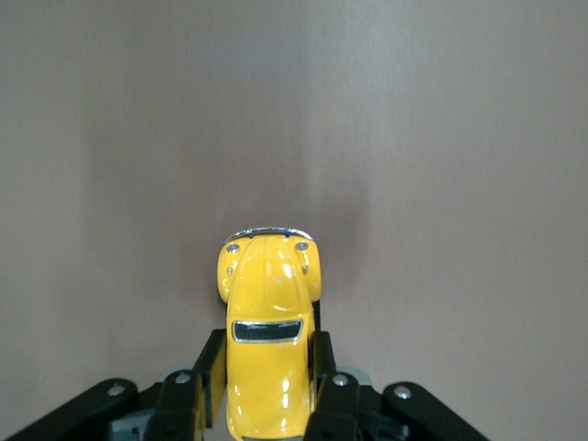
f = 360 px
Give a pixel on the yellow beetle car, and its distance along the optical axis in cm. Answer "not visible" if you can't see it. Answer: <267, 358>, 14.2 cm
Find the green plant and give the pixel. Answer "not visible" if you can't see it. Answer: not visible
